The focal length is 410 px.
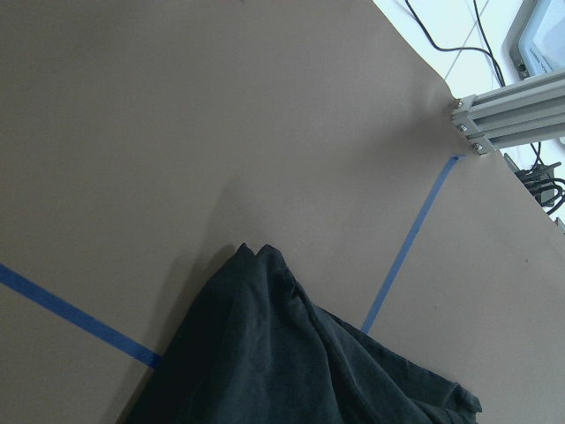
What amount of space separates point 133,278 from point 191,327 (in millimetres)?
57

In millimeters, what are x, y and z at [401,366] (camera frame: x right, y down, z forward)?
(120, 154, 416)

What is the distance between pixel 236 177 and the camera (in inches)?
13.53

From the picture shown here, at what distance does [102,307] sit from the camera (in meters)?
0.292

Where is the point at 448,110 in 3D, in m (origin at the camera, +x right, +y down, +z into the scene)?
(0.188, -0.118, 0.468)

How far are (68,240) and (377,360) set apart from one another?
0.297m

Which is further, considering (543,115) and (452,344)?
(452,344)

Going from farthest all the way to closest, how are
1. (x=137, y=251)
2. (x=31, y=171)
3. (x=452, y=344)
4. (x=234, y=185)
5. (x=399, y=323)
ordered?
(x=452, y=344), (x=399, y=323), (x=234, y=185), (x=137, y=251), (x=31, y=171)

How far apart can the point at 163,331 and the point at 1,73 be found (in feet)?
0.687

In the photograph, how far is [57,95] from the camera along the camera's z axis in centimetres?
28.4

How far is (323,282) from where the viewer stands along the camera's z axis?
38.1 cm

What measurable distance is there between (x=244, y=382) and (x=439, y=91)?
0.369 meters

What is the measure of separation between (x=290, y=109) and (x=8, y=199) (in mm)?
230

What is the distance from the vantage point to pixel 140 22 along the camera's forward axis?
1.026 ft

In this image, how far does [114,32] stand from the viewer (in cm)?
30.3

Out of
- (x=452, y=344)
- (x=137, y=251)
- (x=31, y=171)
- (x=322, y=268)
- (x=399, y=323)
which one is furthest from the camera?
(x=452, y=344)

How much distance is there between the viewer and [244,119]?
35.0cm

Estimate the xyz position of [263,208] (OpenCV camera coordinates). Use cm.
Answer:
(-1.7, -0.5, 35.4)

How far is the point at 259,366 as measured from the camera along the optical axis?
1.066 feet

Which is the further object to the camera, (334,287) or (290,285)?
(334,287)

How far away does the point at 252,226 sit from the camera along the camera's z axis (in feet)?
1.145

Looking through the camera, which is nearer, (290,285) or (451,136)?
(290,285)

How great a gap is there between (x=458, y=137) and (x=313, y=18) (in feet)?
0.712
